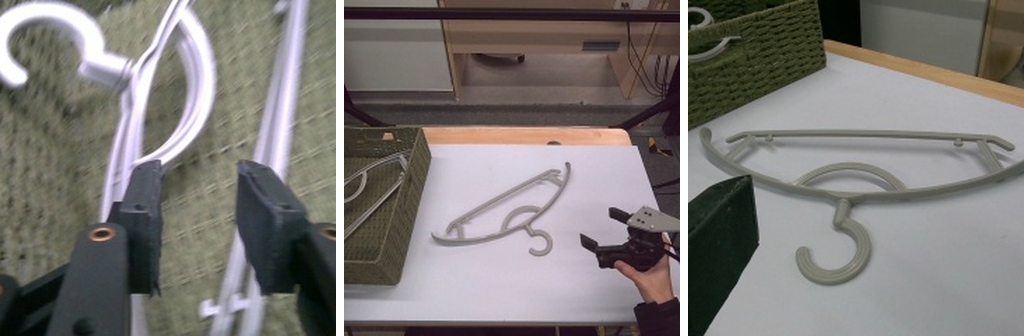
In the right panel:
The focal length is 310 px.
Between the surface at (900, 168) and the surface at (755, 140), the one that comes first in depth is the surface at (900, 168).
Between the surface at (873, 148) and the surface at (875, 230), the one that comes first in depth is the surface at (875, 230).
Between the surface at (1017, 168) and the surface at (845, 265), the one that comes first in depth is the surface at (845, 265).
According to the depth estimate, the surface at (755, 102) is 488 millimetres from the camera.
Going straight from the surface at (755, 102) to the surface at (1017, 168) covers 386 millimetres.
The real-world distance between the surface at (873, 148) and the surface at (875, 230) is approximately 122 millimetres.
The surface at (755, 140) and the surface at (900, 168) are 197 millimetres apart.
